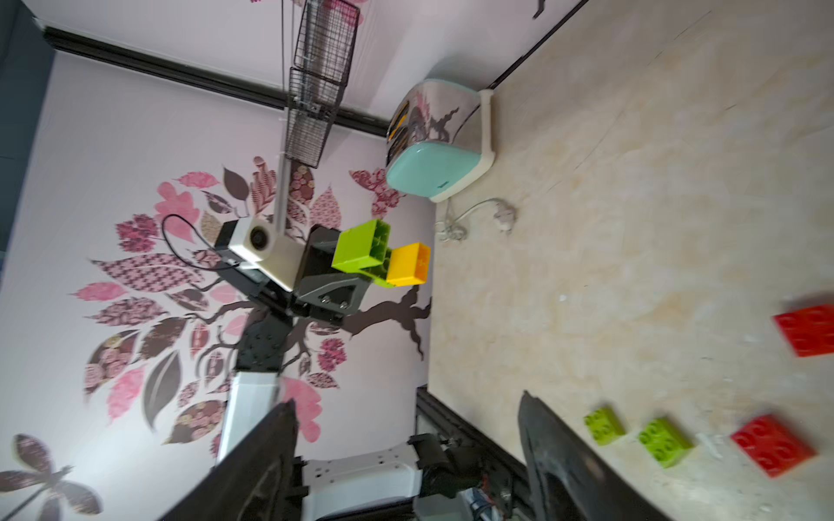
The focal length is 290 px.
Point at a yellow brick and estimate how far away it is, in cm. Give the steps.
Pixel: (409, 265)
Edges: (405, 285), (412, 244)
Size in pixels = √((412 − 405)² + (285 − 244)²) = 42 px
Physical size ≈ 3.5 cm
Depth = focal length × physical size ÷ size in pixels = 290 × 3.5 ÷ 42 = 24.2 cm
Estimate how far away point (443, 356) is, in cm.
76.7
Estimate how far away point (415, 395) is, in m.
0.888
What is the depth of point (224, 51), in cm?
68.4
